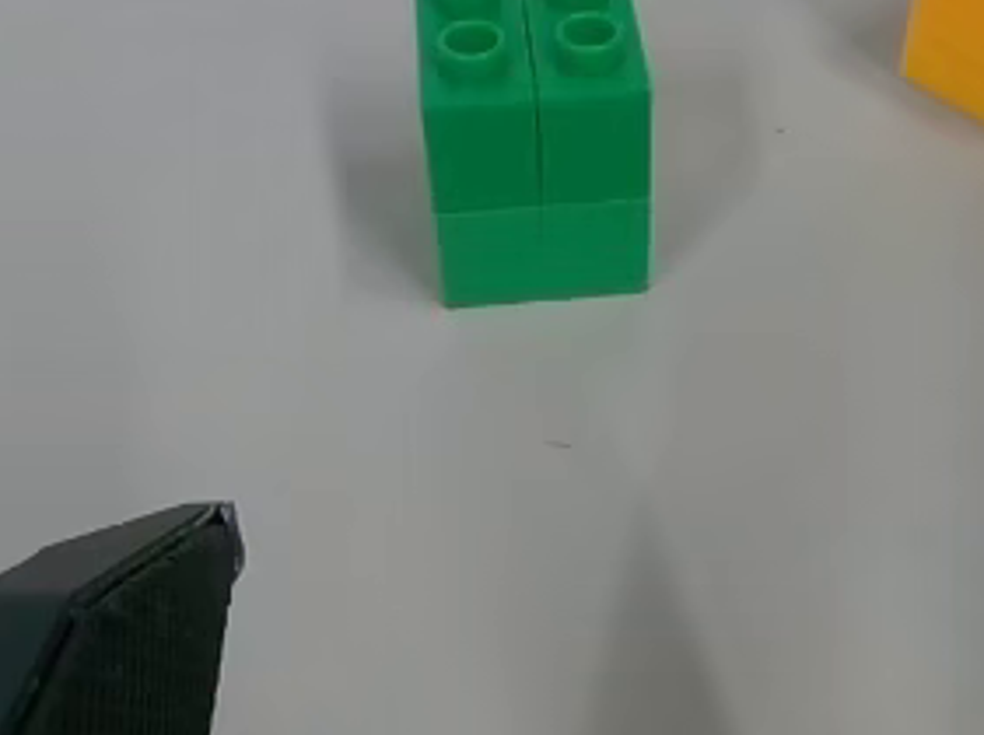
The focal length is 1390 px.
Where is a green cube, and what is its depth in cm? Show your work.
Position in the image: (481, 134)
Edges: (420, 89), (532, 83)
Span in pixels = sqrt((532 - 420)**2 + (89 - 83)**2) = 112 px
True span ~ 1.5 cm
Distance from the camera = focal length * true span / span in pixels = 1390 * 1.5 / 112 = 18.6 cm
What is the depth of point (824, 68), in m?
0.243
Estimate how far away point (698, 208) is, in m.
0.221
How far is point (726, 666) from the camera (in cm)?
17.0
